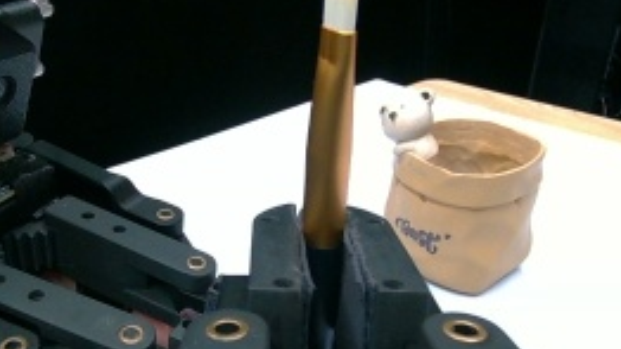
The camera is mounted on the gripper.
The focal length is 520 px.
I'm curious how wide the tan bag-shaped cup at (463,195) is. A rough figure will do.
7 centimetres
Along the viewing direction, how far away is the makeup brush at (330,129)? A rough figure will do.
9 centimetres
Depth estimate for the tan bag-shaped cup at (463,195), please. A rough figure will do.
26 centimetres
